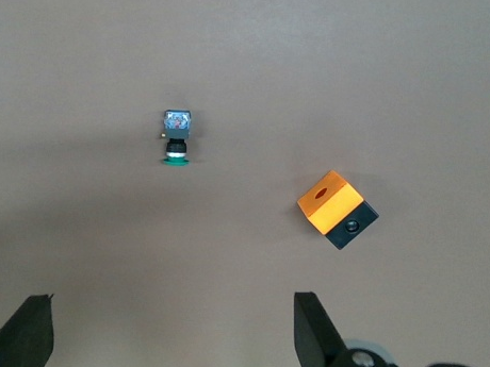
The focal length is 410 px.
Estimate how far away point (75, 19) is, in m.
0.58
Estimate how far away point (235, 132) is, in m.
0.61
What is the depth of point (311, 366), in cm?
13.1
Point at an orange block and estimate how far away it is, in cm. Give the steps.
Location: (327, 204)
Endpoints: (309, 220), (349, 184)
Size in pixels = sqrt((349 - 309)^2 + (220 - 184)^2) = 54 px
Physical size: about 7.1 cm
Distance = focal length * physical size / size in pixels = 410 * 7.1 / 54 = 53.9 cm
